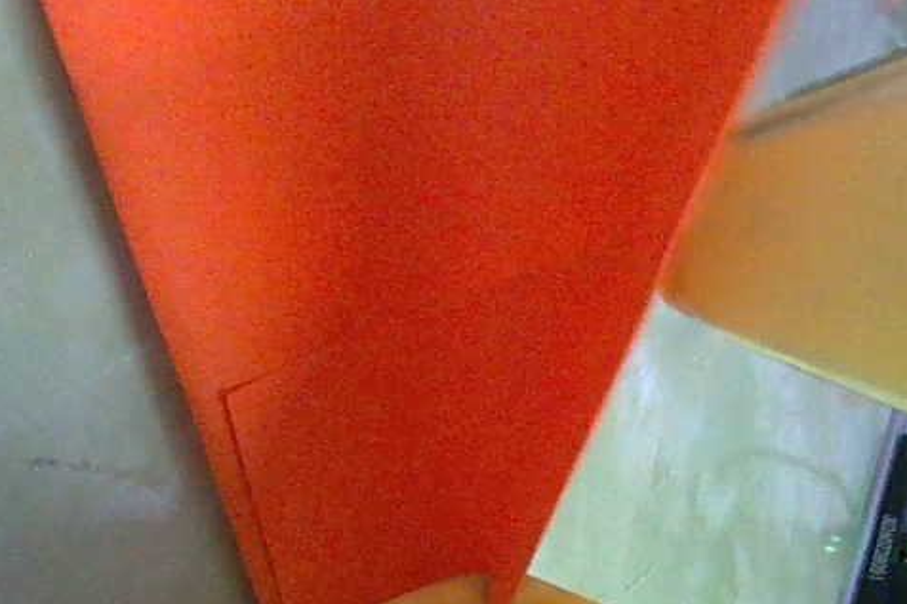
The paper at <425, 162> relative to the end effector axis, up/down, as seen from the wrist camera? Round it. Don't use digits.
up: five centimetres
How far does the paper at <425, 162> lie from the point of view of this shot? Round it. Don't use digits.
eight centimetres
